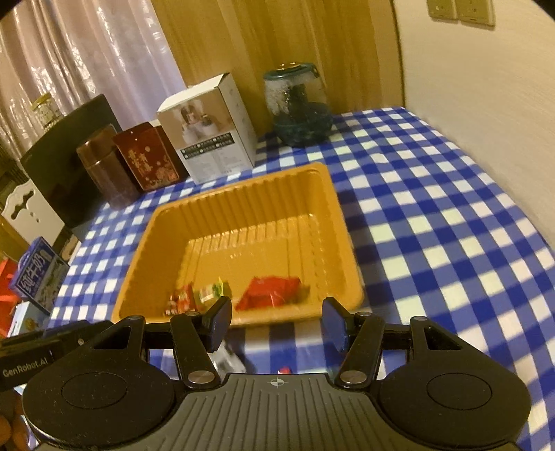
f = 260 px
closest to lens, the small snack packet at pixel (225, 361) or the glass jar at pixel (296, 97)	small snack packet
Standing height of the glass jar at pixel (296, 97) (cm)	15.9
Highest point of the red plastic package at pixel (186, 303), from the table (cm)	2.3
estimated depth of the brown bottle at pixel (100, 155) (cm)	46.4
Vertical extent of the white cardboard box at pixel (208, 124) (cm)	17.8
